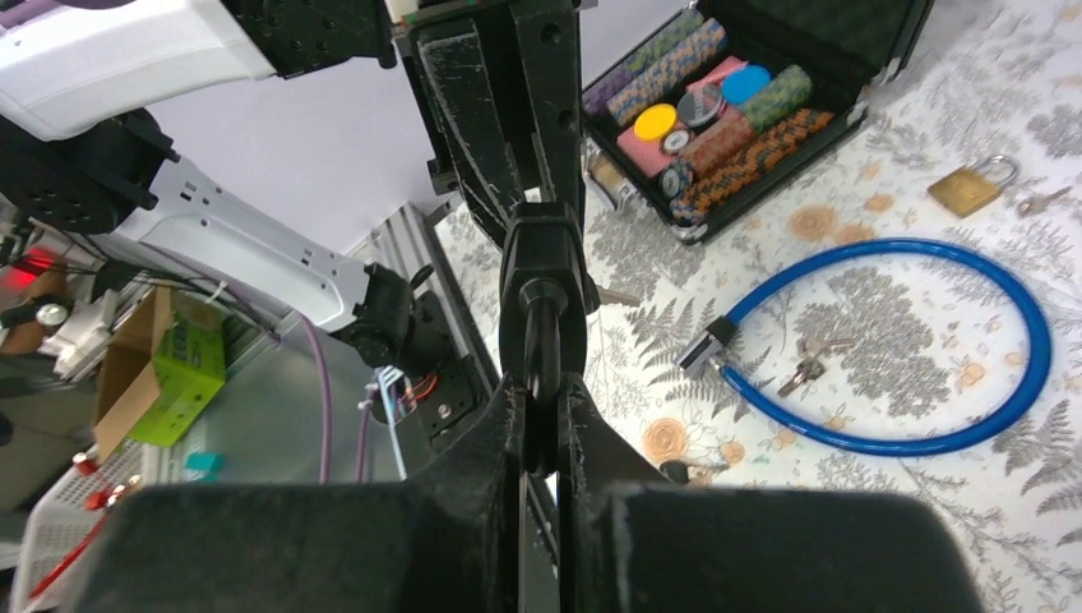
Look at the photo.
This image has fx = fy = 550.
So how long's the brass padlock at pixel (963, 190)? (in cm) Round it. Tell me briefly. Roughly 6 centimeters.
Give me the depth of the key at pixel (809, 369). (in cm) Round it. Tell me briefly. Around 44 centimeters.
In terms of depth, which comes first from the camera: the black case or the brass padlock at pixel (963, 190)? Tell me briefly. The brass padlock, by the look of it.
